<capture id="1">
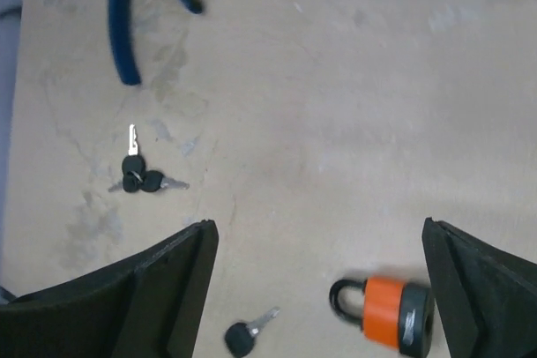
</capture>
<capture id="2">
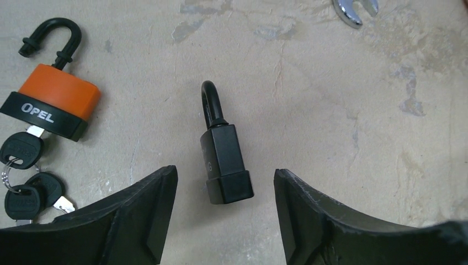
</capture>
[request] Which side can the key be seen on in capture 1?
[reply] Left
